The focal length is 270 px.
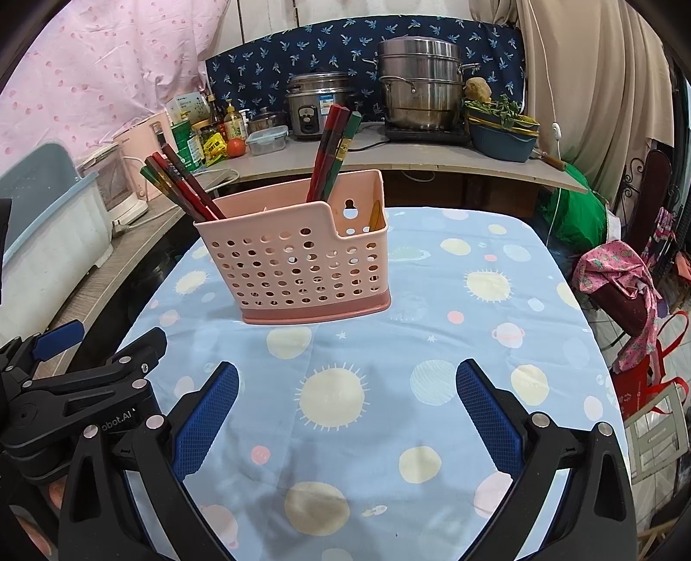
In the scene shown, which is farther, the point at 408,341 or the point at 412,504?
the point at 408,341

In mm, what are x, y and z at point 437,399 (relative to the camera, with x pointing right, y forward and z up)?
(84, 218, -108)

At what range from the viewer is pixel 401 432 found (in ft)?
0.659

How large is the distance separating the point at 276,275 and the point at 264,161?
630 mm

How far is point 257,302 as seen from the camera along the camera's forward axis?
30.0cm

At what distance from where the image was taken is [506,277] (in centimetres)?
32.3

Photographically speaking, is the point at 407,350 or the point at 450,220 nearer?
the point at 407,350

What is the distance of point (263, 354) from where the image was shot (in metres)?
0.280

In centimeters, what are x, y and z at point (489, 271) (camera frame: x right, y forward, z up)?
(19.9, 33.5, 1.4)

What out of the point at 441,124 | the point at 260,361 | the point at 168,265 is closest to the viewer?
the point at 260,361

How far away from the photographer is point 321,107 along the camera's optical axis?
78.0cm

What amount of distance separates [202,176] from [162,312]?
19.66 inches

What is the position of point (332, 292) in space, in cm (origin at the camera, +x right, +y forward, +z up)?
(-1.3, 28.6, -1.3)

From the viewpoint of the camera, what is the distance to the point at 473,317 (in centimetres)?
28.1

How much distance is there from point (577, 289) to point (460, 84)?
31.52 inches

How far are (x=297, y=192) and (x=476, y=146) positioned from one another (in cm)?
70.6

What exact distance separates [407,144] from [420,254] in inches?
21.40

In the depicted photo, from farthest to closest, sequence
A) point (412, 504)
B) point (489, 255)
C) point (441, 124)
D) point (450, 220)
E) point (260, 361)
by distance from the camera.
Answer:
point (441, 124) > point (450, 220) > point (489, 255) > point (260, 361) > point (412, 504)

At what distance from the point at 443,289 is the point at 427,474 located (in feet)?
0.715

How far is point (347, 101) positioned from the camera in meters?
0.808

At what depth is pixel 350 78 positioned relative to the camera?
0.920 meters

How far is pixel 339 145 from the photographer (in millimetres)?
183

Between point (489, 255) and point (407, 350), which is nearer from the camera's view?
point (407, 350)
